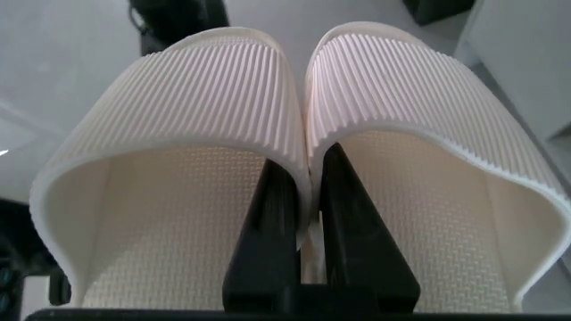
depth reading for the spot at pixel x=555, y=25: 0.400 m.
range to the spot at pixel x=301, y=54: 0.861 m.
real distance the spot at pixel x=503, y=37 to the spot at pixel x=548, y=64: 0.093 m.
camera depth of the spot at pixel x=548, y=64: 0.436 m.
